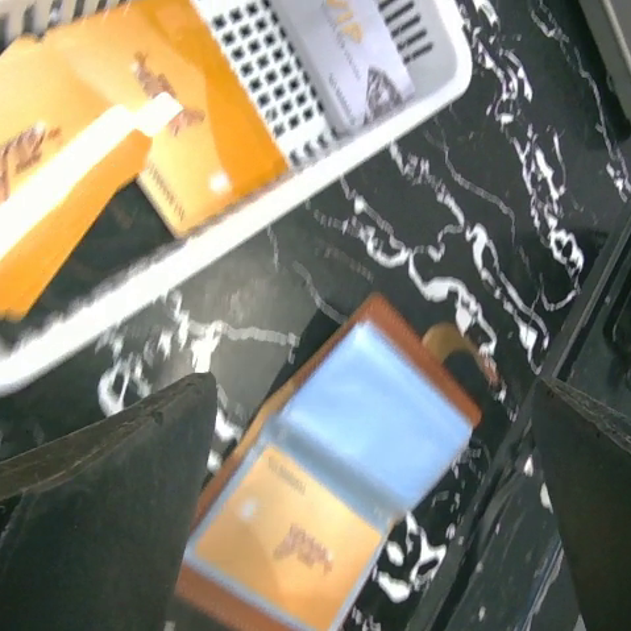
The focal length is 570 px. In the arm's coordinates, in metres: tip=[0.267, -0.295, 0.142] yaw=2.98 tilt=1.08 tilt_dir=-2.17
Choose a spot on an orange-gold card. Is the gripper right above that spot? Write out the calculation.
Orange-gold card: at (283, 542)
Going straight down, the gripper lands at: (196, 371)
Offset right in the picture ≈ 0.038 m
Offset up in the picture ≈ -0.078 m
Picture right, in the arm's axes = (cos(yaw), sin(yaw)) = (cos(2.98), sin(2.98)) = (-0.987, 0.161)
Picture up, in the arm's axes = (-sin(yaw), cos(yaw)) = (-0.161, -0.987)
Move = offset right · picture right + offset up · picture up = 0.038 · (-0.987, 0.161) + (-0.078) · (-0.161, -0.987) = (-0.025, 0.083) m
Target = tip + move = (0.267, -0.295) + (-0.025, 0.083) = (0.242, -0.212) m
Distance to move = √((-0.025)² + 0.083²) = 0.087 m
Lined up (within 0.02 m)? 0.087 ≥ 0.02, so no
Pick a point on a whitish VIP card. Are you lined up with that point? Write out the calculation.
Whitish VIP card: at (337, 30)
Going straight down, the gripper lands at: (196, 371)
Offset right in the picture ≈ 0.061 m
Offset up in the picture ≈ 0.166 m
Picture right, in the arm's axes = (cos(yaw), sin(yaw)) = (cos(2.98), sin(2.98)) = (-0.987, 0.161)
Picture up, in the arm's axes = (-sin(yaw), cos(yaw)) = (-0.161, -0.987)
Move = offset right · picture right + offset up · picture up = 0.061 · (-0.987, 0.161) + 0.166 · (-0.161, -0.987) = (-0.087, -0.154) m
Target = tip + move = (0.267, -0.295) + (-0.087, -0.154) = (0.180, -0.449) m
Distance to move = √((-0.087)² + (-0.154)²) = 0.177 m
Lined up (within 0.02 m)? 0.177 ≥ 0.02, so no
